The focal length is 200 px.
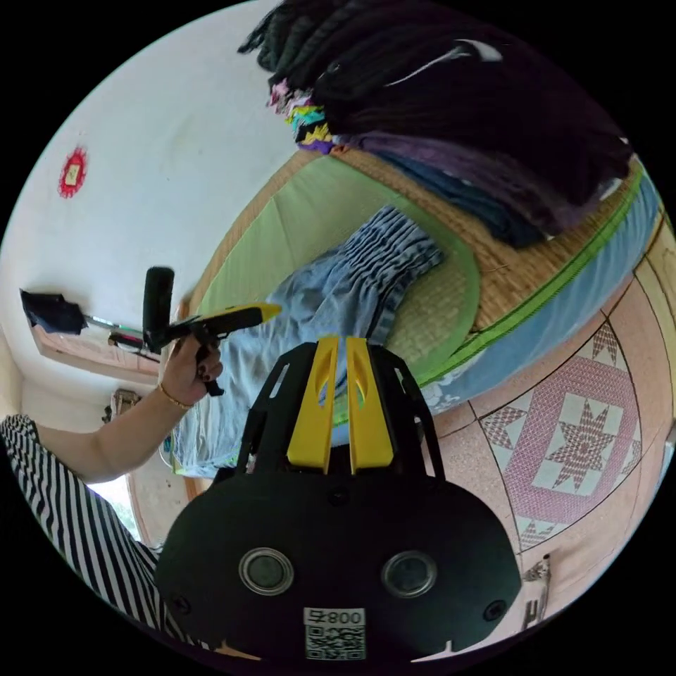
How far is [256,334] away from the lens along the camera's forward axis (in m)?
0.53

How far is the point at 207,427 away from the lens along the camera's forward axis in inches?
25.09

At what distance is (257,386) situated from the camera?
0.49 metres
